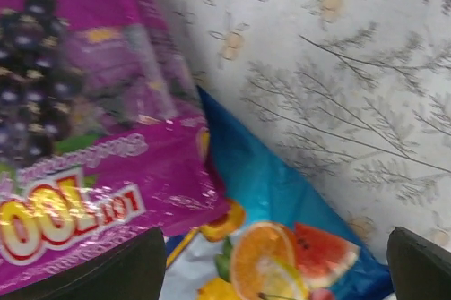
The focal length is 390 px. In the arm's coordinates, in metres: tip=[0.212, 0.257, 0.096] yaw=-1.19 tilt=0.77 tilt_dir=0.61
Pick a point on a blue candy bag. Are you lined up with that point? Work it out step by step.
Blue candy bag: at (275, 278)
Spot straight below the gripper: (305, 204)
Offset right in the picture: about -0.015 m
Offset up in the picture: about -0.039 m
Picture right, in the arm's axes = (cos(yaw), sin(yaw)) = (cos(-1.19), sin(-1.19)) = (0.372, -0.928)
Picture up, in the arm's axes = (-sin(yaw), cos(yaw)) = (0.928, 0.372)
Move = offset right * picture right + offset up * picture up = -0.015 * (0.372, -0.928) + (-0.039) * (0.928, 0.372) = (-0.042, -0.001) m
New position = tip + move = (0.212, 0.257) + (-0.042, -0.001) = (0.170, 0.256) m
Distance to move = sqrt((-0.042)^2 + (-0.001)^2) = 0.042 m
Lined up (within 0.02 m)? 0.042 >= 0.02, so no
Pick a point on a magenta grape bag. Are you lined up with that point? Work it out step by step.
Magenta grape bag: at (59, 119)
Spot straight below the gripper: (305, 204)
Offset right in the picture: about -0.097 m
Offset up in the picture: about 0.046 m
Picture right, in the arm's axes = (cos(yaw), sin(yaw)) = (cos(-1.19), sin(-1.19)) = (0.372, -0.928)
Picture up, in the arm's axes = (-sin(yaw), cos(yaw)) = (0.928, 0.372)
Move = offset right * picture right + offset up * picture up = -0.097 * (0.372, -0.928) + 0.046 * (0.928, 0.372) = (0.007, 0.107) m
New position = tip + move = (0.212, 0.257) + (0.007, 0.107) = (0.219, 0.364) m
Distance to move = sqrt(0.007^2 + 0.107^2) = 0.107 m
Lined up (within 0.02 m)? 0.107 >= 0.02, so no
